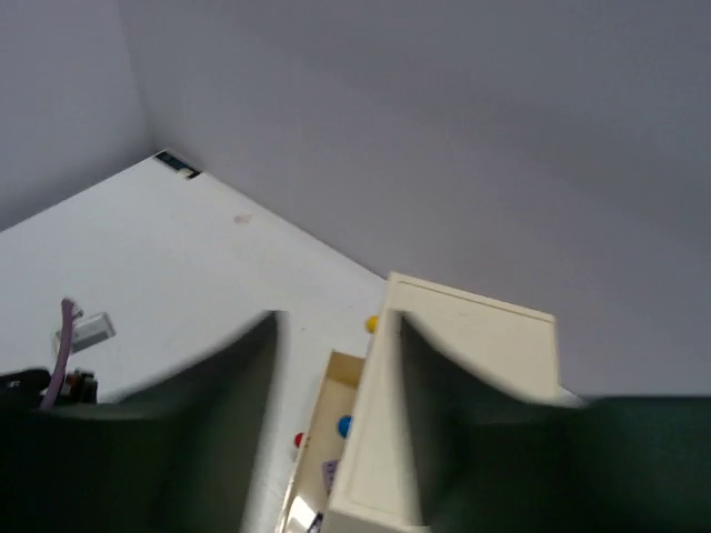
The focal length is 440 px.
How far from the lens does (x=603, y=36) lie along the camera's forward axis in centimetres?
38.3

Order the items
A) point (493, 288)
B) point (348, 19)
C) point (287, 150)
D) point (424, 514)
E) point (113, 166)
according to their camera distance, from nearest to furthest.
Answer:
1. point (424, 514)
2. point (348, 19)
3. point (493, 288)
4. point (287, 150)
5. point (113, 166)

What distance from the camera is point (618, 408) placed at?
0.110ft

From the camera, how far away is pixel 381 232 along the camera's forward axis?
27.22 inches

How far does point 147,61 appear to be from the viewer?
778 millimetres

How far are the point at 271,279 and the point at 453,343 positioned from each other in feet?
1.305

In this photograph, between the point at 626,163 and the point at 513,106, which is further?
the point at 513,106

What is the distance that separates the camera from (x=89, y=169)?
0.826 m

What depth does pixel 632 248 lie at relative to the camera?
0.476 metres

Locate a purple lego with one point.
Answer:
[330,474]

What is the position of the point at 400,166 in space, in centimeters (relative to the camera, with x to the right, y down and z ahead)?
(6.1, -14.6, 59.4)

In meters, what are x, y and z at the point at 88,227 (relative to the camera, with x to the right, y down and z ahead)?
(-0.459, -0.079, 0.740)

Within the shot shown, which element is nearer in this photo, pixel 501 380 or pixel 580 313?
pixel 501 380

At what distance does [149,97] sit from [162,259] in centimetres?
35.1

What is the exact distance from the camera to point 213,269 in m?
0.717

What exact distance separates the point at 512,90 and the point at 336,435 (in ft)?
1.512

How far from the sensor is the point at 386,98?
0.545 meters

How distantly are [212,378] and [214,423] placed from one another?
0.084 feet
